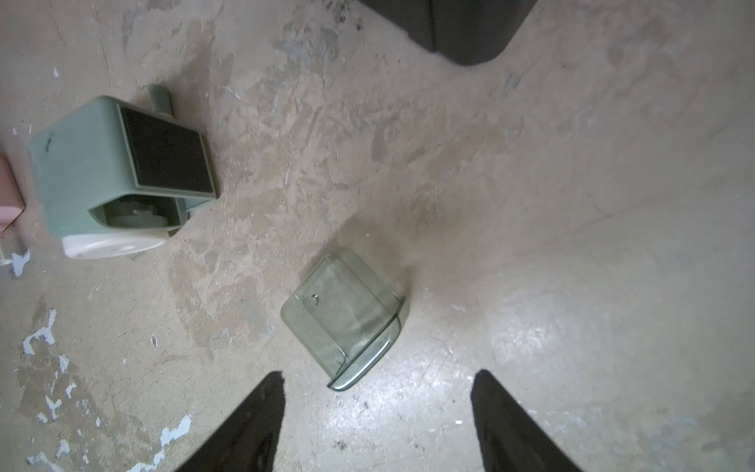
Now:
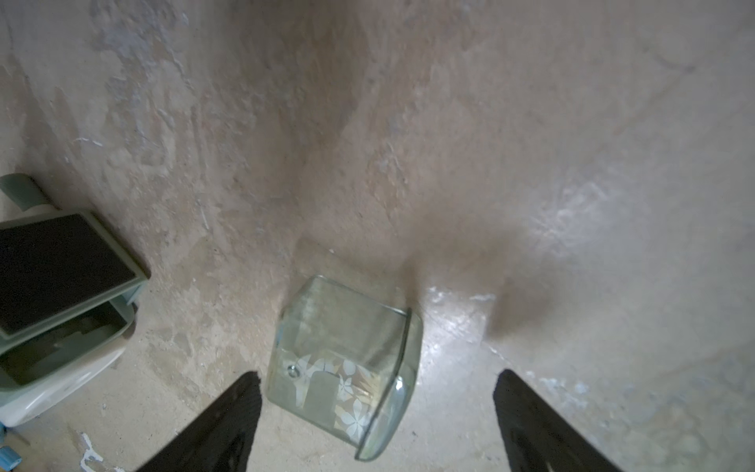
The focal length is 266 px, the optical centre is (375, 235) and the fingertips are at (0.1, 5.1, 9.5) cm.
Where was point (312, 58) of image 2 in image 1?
[409, 116]
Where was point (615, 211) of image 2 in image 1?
[553, 280]
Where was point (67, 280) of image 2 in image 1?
[176, 171]
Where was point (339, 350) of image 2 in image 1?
[341, 309]
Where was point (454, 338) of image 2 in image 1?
[427, 331]
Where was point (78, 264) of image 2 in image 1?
[185, 164]
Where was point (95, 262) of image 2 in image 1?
[193, 168]
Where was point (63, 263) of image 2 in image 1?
[178, 158]
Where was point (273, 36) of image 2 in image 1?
[392, 94]
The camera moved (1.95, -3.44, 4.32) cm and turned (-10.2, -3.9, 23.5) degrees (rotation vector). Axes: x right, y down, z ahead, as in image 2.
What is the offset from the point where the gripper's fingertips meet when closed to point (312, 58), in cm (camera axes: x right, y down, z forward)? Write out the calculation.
Same point in image 1: (409, 116)
Lens distortion: small, but non-square pixels can throw off triangulation
Depth: about 9.3 cm
Right of the camera: about -2.2 cm
Down from the camera: about -5.8 cm
Offset = (right, down, depth) - fingertips = (-2.2, -5.8, 9.3) - (0.1, 5.1, 9.5) = (-2.3, -10.9, -0.2) cm
Would the fingertips close on that exact spot? no
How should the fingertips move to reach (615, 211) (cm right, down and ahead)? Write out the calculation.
Same point in image 1: (553, 280)
Lens distortion: small, but non-square pixels can throw off triangulation
Depth: about 8.6 cm
Right of the camera = (x - centre x) * depth / focal length = (615 - 375) * 8.6 / 266 = 7.8 cm
Down from the camera = (y - centre y) * depth / focal length = (211 - 235) * 8.6 / 266 = -0.8 cm
Offset = (right, down, depth) - fingertips = (7.8, -0.8, 8.6) - (0.1, 5.1, 9.5) = (7.7, -5.9, -0.9) cm
Would the fingertips close on that exact spot? no
